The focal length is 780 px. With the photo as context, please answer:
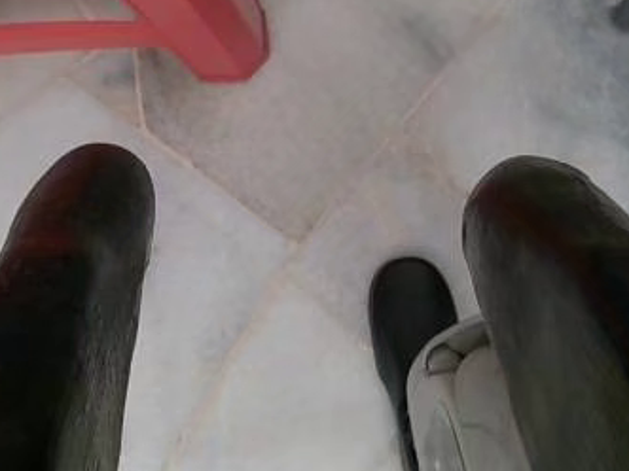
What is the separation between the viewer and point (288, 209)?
66.9cm

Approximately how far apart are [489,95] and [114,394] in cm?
60.9

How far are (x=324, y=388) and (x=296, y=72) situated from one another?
0.273 metres

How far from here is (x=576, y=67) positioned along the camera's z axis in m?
0.663

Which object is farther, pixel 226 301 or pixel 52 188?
pixel 226 301

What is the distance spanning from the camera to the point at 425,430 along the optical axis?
37.0 cm

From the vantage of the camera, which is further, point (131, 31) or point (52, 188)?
point (131, 31)

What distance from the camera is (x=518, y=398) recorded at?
0.318 feet

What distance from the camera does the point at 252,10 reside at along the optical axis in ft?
1.976

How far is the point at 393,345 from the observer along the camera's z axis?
63.5cm

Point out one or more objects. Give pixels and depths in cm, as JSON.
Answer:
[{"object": "floor", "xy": [366, 57], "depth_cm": 66.8}]

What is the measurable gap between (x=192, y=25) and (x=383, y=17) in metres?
0.214

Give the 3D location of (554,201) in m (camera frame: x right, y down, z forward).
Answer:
(0.028, -0.004, 0.092)

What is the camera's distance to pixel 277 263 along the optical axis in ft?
2.196

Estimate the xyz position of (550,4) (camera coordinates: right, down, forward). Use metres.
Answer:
(0.202, -0.199, 0.664)

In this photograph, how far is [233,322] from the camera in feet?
2.199

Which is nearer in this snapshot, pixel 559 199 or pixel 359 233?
pixel 559 199

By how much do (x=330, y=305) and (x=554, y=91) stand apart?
0.264 m
